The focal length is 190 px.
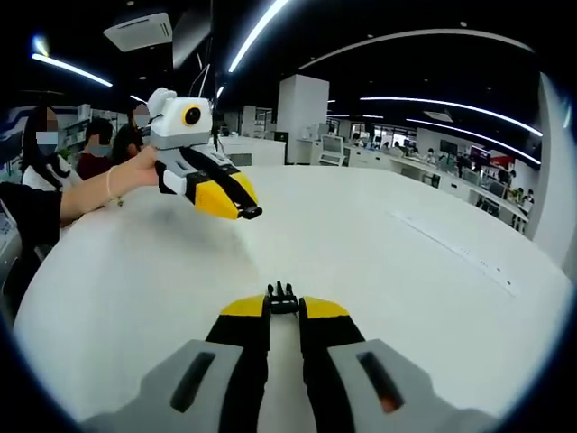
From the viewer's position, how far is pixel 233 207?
0.17 m

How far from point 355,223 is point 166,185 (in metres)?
0.26

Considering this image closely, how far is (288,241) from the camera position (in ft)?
0.71

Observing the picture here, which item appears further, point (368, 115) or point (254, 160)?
point (368, 115)

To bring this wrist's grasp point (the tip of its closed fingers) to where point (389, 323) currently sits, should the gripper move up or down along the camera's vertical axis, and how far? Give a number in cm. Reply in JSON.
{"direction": "down", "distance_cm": 2.6}

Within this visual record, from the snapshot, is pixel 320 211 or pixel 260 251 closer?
pixel 260 251

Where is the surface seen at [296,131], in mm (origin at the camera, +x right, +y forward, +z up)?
(213, 4376, 2082)

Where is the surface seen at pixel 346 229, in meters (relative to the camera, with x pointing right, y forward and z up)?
(0.080, 0.250, -0.019)

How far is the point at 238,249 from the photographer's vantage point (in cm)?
19.5

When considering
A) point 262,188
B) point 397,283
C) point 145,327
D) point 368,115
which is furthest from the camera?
point 368,115

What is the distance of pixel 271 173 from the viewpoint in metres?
0.53

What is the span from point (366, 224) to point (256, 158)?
6.405ft

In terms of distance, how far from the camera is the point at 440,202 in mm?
446

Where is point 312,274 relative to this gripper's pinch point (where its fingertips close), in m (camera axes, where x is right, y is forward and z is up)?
(0.011, 0.038, 0.002)

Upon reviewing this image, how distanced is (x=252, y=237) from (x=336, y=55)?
4573mm

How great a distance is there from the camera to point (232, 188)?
20.0 cm

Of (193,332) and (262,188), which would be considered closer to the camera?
(193,332)

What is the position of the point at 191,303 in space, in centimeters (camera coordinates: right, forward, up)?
(-7.5, 12.3, -6.8)

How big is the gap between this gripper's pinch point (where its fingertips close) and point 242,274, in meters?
0.06

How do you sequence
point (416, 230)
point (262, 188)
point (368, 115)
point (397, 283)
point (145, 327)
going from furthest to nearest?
point (368, 115), point (262, 188), point (416, 230), point (397, 283), point (145, 327)

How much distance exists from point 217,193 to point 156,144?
0.385 feet

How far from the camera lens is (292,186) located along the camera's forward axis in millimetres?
426

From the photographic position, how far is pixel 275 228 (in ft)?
0.79

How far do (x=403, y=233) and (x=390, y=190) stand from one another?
279 millimetres

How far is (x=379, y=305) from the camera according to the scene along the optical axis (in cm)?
13.0

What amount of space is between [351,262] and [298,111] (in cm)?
483.1

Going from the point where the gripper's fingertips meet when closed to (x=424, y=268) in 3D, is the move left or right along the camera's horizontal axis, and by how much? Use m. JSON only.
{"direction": "right", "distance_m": 0.145}
